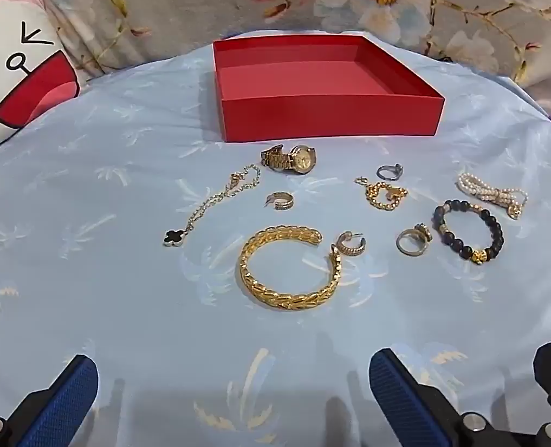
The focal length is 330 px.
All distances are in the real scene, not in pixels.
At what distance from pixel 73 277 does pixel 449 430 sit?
20.6 cm

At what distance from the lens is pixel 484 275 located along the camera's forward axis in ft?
0.60

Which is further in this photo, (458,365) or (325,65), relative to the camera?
(325,65)

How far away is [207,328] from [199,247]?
0.199 ft

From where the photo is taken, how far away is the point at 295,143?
318 mm

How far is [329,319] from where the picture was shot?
159 mm

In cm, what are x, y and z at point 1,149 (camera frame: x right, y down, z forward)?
(-41.3, -13.0, 37.6)

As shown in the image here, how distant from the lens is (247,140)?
319 millimetres

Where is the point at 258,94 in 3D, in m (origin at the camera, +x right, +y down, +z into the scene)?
(-0.018, -0.165, 0.404)

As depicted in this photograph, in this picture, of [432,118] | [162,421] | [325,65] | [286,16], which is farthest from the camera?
[286,16]

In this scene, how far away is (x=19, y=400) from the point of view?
11.0 centimetres

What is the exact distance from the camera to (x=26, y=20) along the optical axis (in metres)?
0.39

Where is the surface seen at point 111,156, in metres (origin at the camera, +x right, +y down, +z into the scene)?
(-0.166, -0.073, 0.310)

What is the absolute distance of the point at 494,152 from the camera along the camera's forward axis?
32.5 centimetres

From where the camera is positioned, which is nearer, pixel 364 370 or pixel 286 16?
pixel 364 370

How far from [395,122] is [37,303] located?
1.165 feet

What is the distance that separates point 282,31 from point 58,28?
471mm

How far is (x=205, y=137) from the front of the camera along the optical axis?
0.33 meters

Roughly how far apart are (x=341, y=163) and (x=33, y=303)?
0.855 ft

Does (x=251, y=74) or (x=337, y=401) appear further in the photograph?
(x=251, y=74)

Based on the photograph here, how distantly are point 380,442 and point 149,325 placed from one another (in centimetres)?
12.3

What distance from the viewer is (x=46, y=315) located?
0.15 m

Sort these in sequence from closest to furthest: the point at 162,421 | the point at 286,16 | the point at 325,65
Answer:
the point at 162,421, the point at 325,65, the point at 286,16
